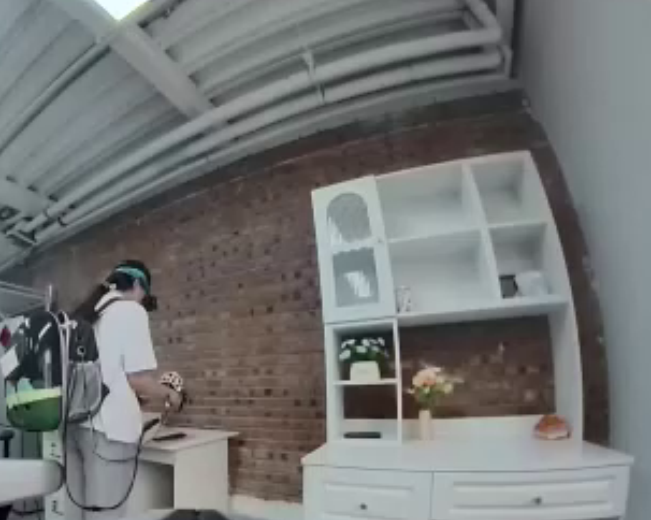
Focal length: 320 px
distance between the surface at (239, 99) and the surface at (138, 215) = 1.25 metres
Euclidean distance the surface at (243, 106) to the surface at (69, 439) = 1.90 metres
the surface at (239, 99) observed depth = 1.80 metres
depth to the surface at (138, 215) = 2.34 metres
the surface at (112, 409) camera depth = 0.87 metres
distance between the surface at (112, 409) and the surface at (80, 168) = 2.40 metres
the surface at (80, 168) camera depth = 2.31 metres
